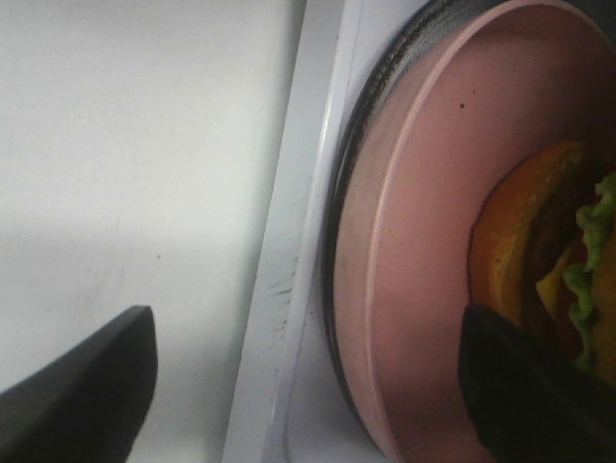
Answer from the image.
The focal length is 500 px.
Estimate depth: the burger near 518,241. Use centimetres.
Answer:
20.6 cm.
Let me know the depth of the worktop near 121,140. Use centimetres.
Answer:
18.8 cm.
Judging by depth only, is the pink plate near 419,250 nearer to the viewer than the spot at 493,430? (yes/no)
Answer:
No.
